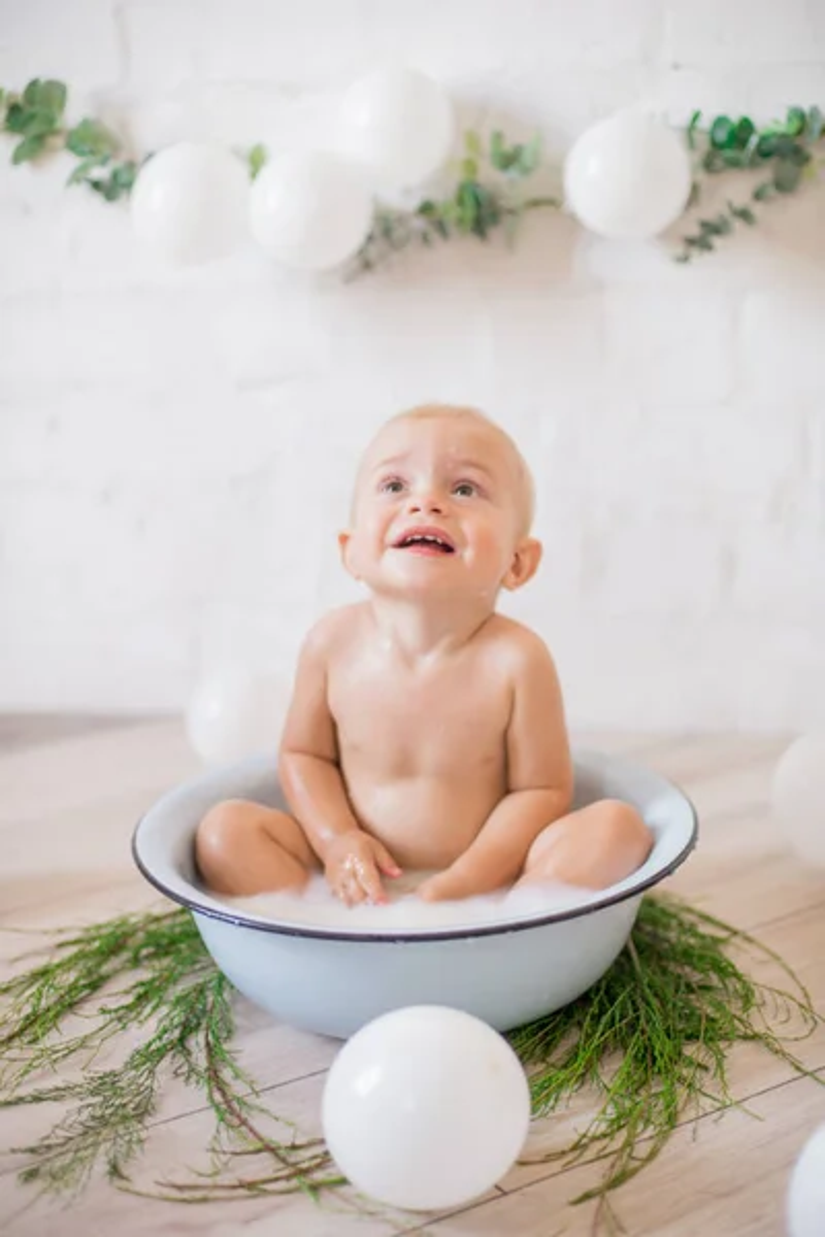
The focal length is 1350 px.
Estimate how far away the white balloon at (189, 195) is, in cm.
158.2
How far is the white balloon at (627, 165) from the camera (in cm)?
153.8
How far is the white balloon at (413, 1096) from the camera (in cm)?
76.4
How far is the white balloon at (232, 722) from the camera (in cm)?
151.0
